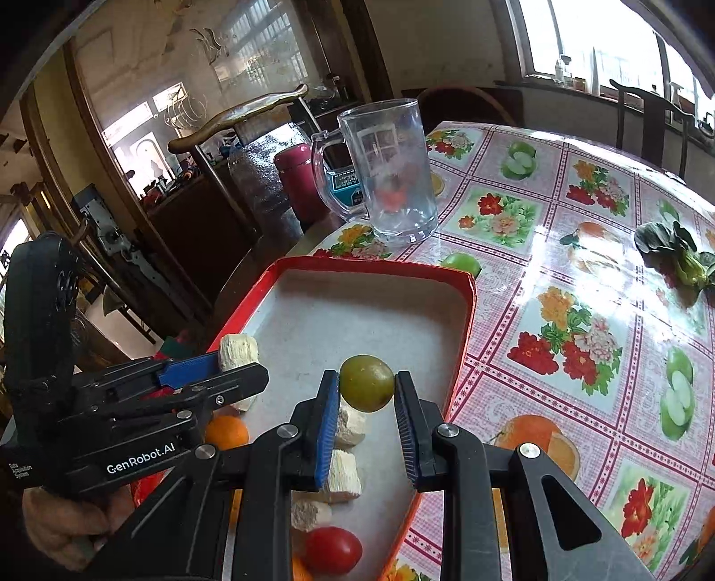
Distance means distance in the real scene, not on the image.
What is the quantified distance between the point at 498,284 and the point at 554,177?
211mm

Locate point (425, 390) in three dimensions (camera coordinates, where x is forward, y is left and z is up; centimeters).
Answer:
(18.1, -4.2, -5.8)

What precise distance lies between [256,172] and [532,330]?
663 millimetres

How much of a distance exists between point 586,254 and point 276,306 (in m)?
0.335

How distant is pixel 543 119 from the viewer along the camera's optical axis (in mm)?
954

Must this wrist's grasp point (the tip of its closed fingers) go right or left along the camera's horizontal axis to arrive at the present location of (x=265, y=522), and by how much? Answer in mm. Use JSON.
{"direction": "left", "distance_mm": 22}

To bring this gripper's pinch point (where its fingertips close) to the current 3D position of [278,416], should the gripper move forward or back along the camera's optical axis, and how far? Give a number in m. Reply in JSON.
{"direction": "forward", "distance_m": 0.067}

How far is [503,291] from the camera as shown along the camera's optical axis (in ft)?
0.726

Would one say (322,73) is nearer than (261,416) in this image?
No

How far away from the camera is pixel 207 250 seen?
101.4 centimetres

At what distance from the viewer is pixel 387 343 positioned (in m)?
0.217

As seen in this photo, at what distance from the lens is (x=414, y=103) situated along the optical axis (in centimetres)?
19.9

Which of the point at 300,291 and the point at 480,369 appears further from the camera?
the point at 300,291

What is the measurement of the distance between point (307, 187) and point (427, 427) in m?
0.425

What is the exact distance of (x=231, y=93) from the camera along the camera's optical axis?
222.4cm

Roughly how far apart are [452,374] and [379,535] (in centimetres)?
11.8

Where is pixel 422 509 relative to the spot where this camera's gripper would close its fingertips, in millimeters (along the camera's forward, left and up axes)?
(1, -34, -85)

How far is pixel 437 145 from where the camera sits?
359 mm

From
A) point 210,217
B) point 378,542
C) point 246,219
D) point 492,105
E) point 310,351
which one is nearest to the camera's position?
point 378,542

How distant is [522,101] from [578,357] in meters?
1.544

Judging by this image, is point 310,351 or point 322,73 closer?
point 310,351

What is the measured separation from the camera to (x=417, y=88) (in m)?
1.300

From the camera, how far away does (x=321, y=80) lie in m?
1.094

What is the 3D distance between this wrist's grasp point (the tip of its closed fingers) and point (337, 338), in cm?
10.7

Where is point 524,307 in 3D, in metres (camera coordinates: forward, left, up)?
(0.204, -0.134, 0.000)

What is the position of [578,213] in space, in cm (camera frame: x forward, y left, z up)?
(24.3, -25.9, 11.3)

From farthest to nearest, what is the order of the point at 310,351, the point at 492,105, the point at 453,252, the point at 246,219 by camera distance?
1. the point at 492,105
2. the point at 246,219
3. the point at 453,252
4. the point at 310,351
